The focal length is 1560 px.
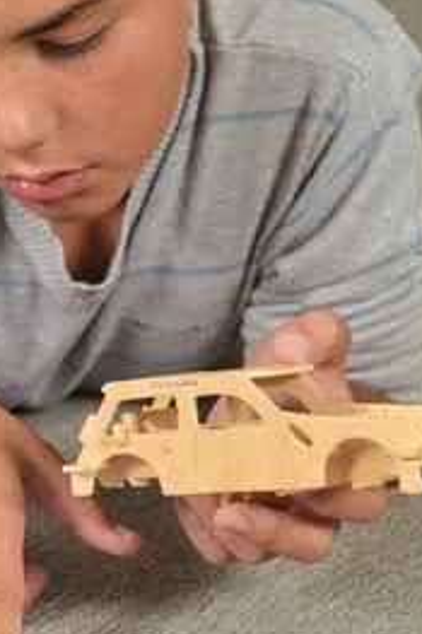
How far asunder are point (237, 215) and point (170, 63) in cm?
24

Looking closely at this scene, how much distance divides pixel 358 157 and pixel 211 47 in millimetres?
145

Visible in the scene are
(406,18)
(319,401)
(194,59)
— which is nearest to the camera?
(319,401)

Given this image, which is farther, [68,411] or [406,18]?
[406,18]

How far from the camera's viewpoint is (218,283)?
4.26 ft

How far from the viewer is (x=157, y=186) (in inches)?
49.1

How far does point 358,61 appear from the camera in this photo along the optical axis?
124 centimetres

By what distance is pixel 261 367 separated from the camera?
92 cm

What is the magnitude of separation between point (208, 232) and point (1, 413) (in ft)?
1.03

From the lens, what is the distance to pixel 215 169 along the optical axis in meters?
1.26

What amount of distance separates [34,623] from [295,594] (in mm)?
169

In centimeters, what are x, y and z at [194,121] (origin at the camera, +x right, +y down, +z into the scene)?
(-1, -15, 124)

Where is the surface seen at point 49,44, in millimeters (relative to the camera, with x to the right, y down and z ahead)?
(-98, -165, 948)

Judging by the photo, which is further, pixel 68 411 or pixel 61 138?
pixel 68 411

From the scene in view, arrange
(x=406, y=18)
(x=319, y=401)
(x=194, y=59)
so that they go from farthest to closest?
(x=406, y=18) → (x=194, y=59) → (x=319, y=401)

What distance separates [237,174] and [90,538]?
1.28ft

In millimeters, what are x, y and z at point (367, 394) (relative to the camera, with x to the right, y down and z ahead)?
(120, 59, 1209)

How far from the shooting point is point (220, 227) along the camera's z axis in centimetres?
127

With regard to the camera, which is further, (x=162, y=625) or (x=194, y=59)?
(x=194, y=59)

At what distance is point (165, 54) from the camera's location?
1034 mm

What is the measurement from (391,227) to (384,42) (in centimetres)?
15

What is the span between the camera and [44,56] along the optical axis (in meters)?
0.95

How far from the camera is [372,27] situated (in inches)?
50.0
